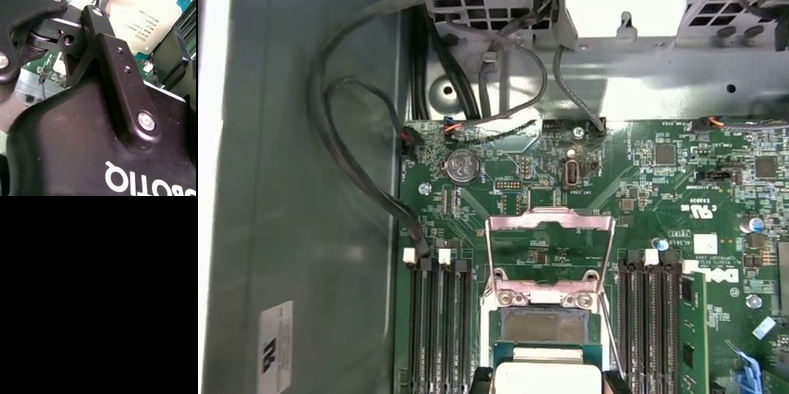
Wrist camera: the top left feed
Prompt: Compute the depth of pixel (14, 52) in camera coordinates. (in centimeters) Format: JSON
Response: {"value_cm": 6.6}

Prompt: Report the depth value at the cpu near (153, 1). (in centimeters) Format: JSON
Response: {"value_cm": 12.1}

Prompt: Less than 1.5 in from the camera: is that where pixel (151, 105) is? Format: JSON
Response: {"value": false}

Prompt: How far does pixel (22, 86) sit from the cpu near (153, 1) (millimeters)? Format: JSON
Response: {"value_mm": 225}

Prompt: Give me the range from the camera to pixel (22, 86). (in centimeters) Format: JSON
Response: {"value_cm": 30.2}

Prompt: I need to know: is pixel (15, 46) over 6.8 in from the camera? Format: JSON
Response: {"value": false}

